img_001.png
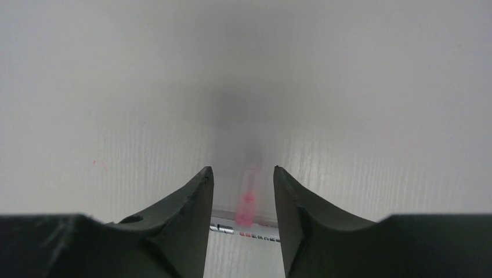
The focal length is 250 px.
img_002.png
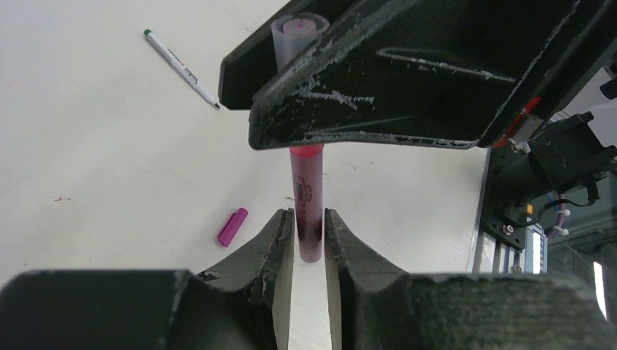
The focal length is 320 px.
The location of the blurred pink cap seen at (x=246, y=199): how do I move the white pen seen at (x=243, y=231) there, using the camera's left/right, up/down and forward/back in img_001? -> right by 0.2 centimetres / up by 2.4 centimetres / back by 0.2 centimetres
